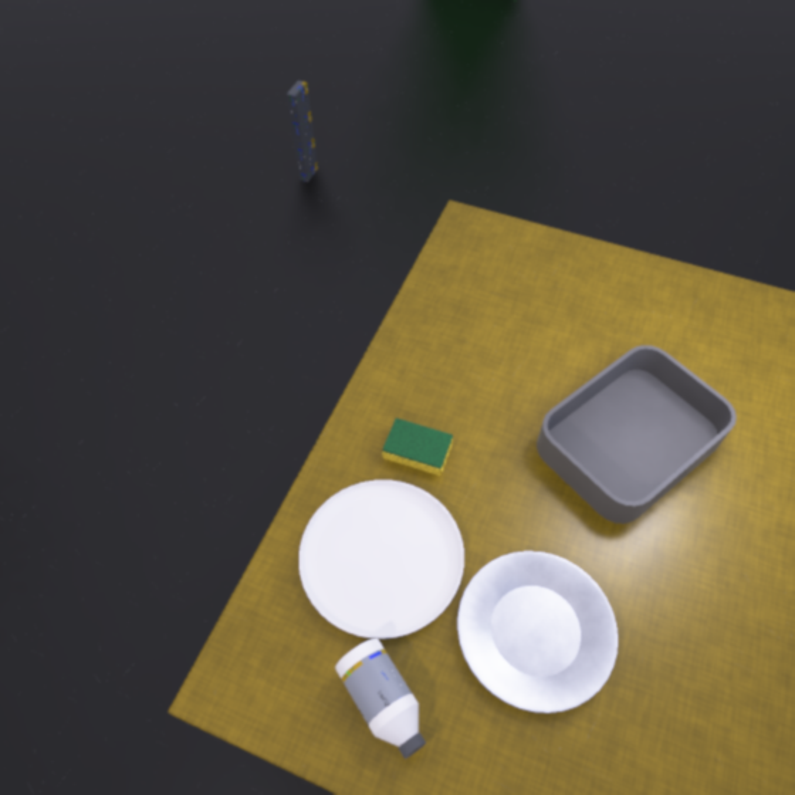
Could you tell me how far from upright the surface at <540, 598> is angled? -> approximately 90 deg
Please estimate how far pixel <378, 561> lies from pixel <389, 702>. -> approximately 7.9 inches
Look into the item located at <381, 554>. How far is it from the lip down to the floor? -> approximately 0.5 inches
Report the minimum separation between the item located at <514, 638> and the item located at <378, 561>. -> approximately 0.4 inches
